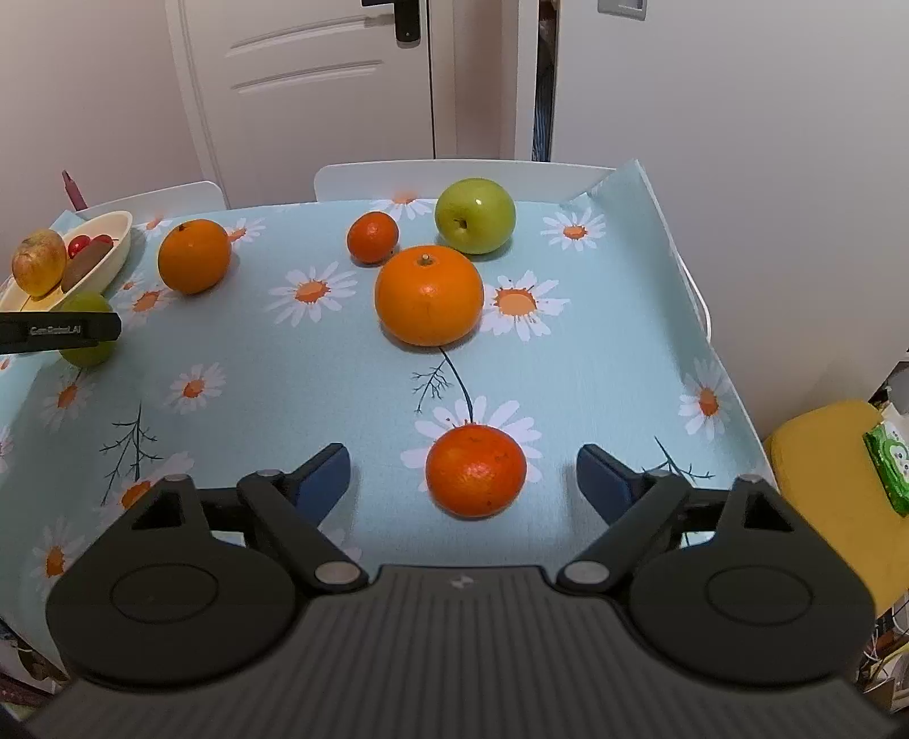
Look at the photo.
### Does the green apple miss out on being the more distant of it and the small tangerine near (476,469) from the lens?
no

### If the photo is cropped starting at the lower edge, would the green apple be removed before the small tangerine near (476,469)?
no

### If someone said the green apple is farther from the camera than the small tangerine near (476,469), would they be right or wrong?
right

